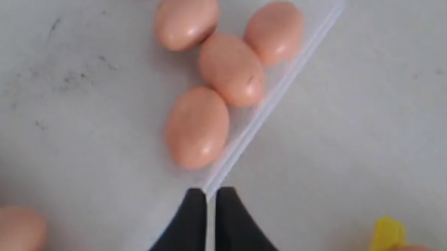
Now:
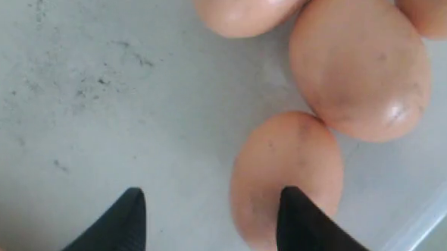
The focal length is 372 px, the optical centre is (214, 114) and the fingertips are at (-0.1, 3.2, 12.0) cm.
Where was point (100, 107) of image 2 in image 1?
[78, 90]
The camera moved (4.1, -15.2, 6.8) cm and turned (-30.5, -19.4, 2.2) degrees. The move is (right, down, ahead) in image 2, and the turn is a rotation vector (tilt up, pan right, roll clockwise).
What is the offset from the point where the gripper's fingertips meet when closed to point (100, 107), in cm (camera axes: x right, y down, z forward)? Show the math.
In image 1: (78, 90)
Lens distortion: small
Without the rotation = (78, 90) rotated by (30.5, 19.4, -2.2) degrees = (195, -126)
Disparity in y = -126 − 107 = -233 px
Pixels from centre = -126 − 114 = -240 px
Depth = (focal length × move down − pixels from centre × move ahead) / disparity = (372 × (-15.2) − (-240) × 6.8) / (-233) = (-5654.4 − (-1632)) / (-233) = -4022.4 / (-233) = 17.3 cm
Right of the camera = (x − centre x) × depth / focal length = (100 − 214) × 17.3 / 372 = -5.3 cm
Down from the camera = (y − centre y) × depth / focal length = (107 − 114) × 17.3 / 372 = -0.3 cm
From the fingertips = (right, down, depth) − fingertips = (-5.3, -0.3, 17.3) − (-0.1, 3.2, 12.0) = (-5.2, -3.5, 5.3) cm
Between the fingers? no
